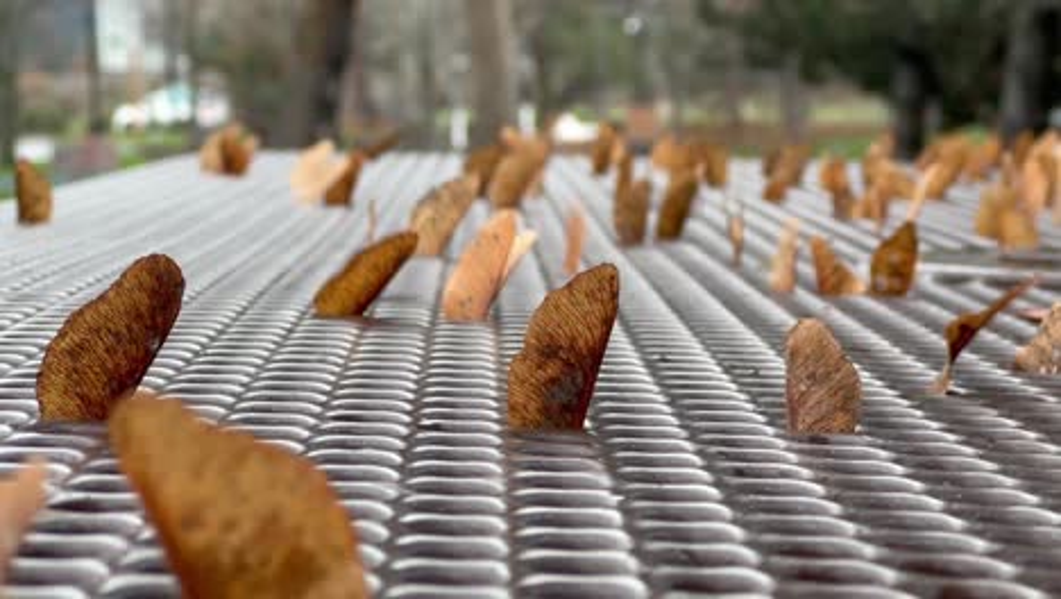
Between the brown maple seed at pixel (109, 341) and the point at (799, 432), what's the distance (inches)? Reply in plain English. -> ~3.7 inches
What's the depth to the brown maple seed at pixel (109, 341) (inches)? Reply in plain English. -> I'd estimate 14.4 inches.
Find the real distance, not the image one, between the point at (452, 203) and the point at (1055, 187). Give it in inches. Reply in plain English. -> Close to 4.4 inches.
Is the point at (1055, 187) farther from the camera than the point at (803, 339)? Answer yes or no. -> Yes.
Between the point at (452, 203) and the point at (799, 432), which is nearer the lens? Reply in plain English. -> The point at (799, 432) is nearer.
